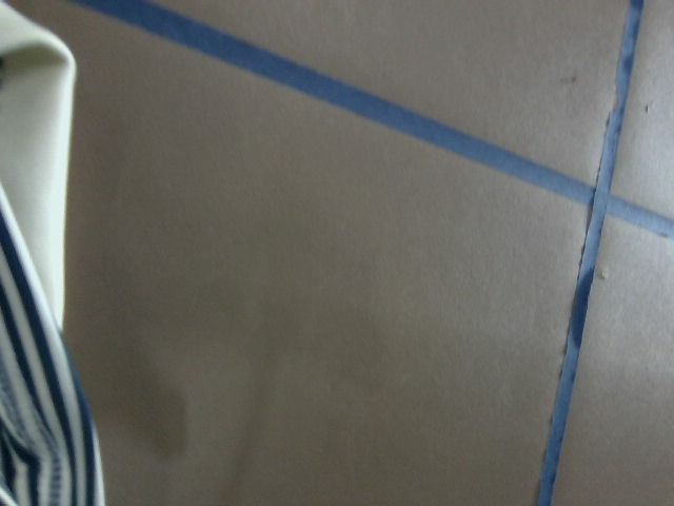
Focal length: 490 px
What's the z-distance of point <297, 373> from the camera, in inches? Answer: 7.5in
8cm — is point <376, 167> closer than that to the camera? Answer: no
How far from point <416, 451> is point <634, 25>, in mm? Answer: 251mm
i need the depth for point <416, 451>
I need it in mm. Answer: 213mm
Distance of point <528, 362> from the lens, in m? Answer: 0.238m
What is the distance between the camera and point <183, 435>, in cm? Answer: 17.3cm
